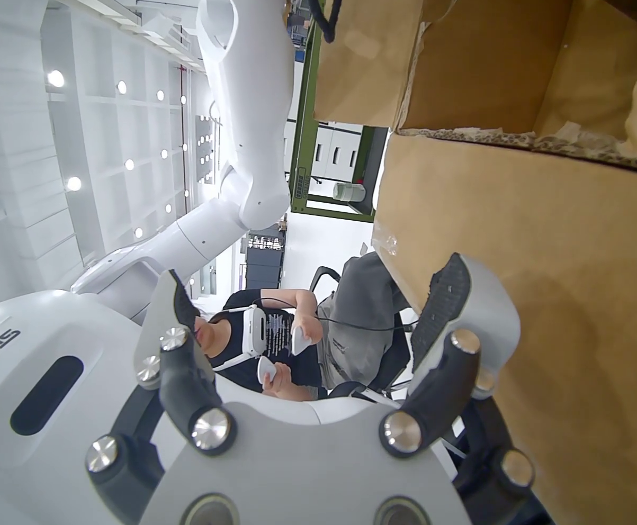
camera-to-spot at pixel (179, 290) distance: 10.5 centimetres.
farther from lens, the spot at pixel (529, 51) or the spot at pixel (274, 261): The spot at pixel (274, 261).
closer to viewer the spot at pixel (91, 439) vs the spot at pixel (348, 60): The spot at pixel (91, 439).
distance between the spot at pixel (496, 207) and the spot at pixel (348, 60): 25.3 centimetres.
